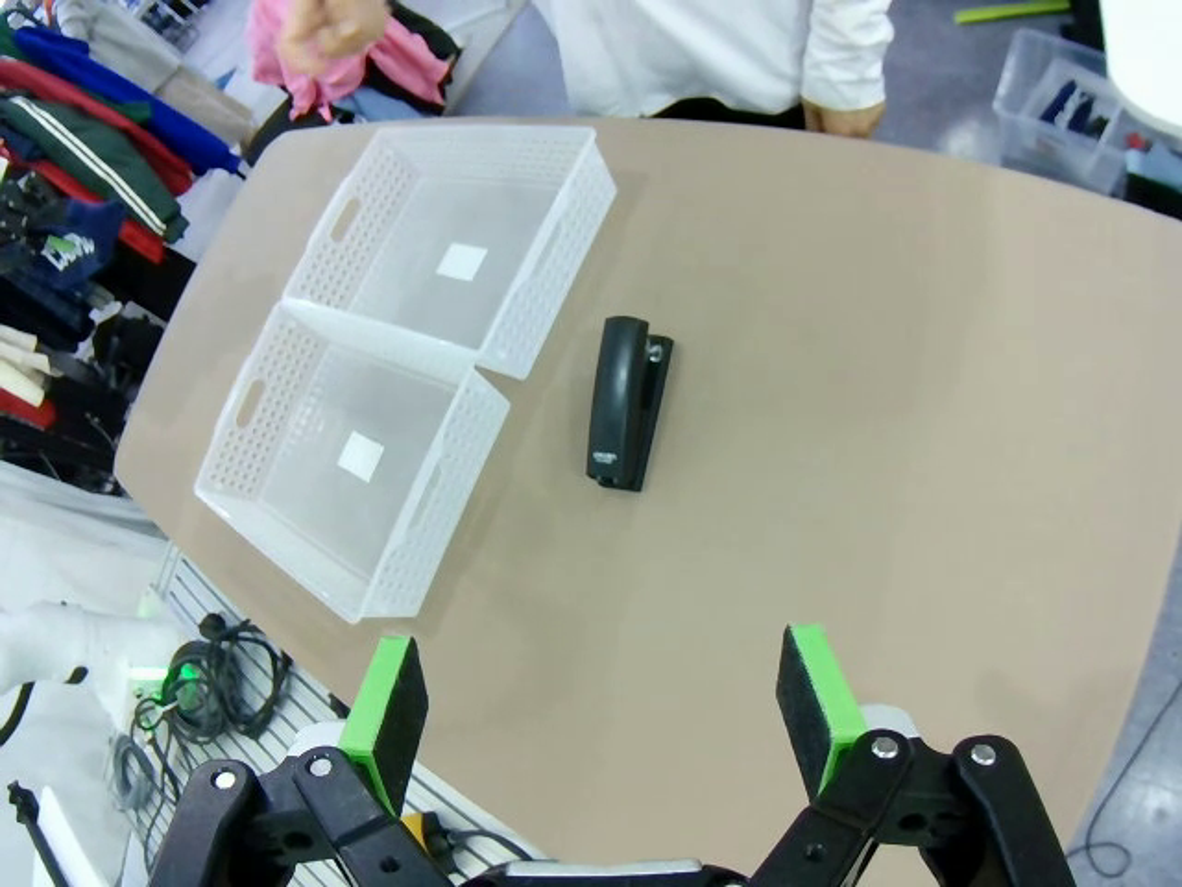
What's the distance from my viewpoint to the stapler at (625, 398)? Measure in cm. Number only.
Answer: 44.7
